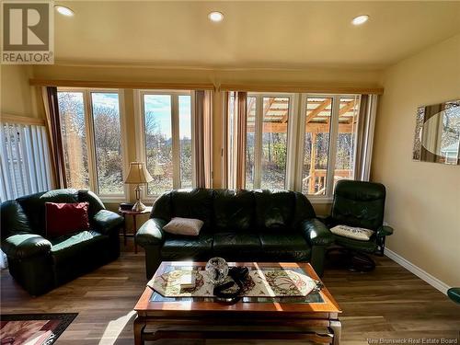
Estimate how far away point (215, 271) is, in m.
1.765
